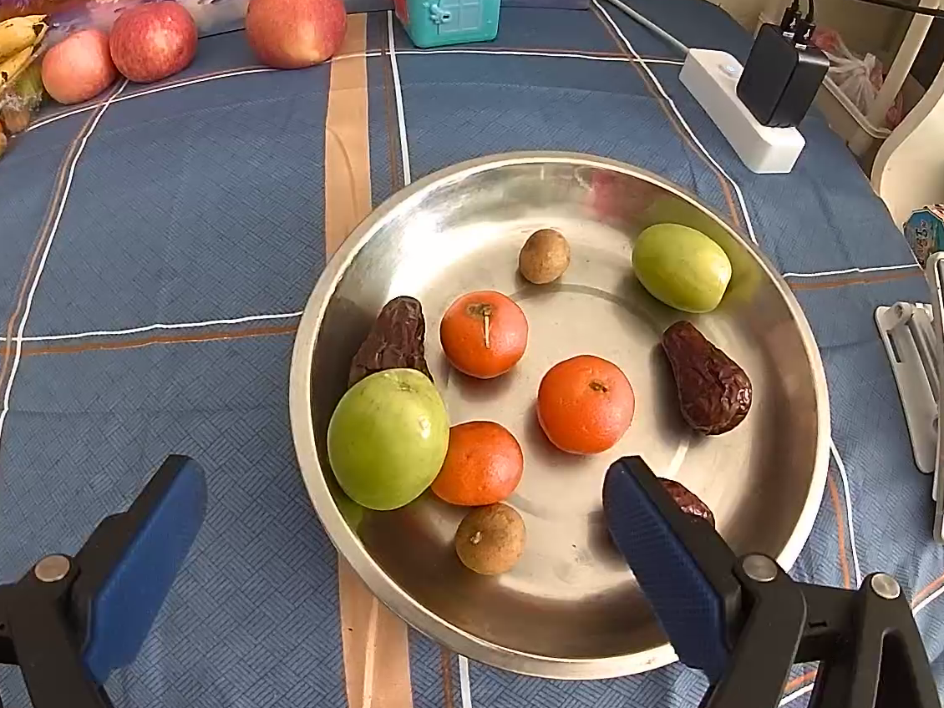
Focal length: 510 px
What's the big green fruit at pixel (392, 425)'s width (centimetres)? A rough figure will do.
Just about 4 cm.
In this image, which is closer: the steel plate at pixel (568, 614) or the white power strip at pixel (768, 150)?
The steel plate sits closer.
i need the depth for the big green fruit at pixel (392, 425)
Report lengths in centimetres. A rough figure will do.
15 cm, roughly.
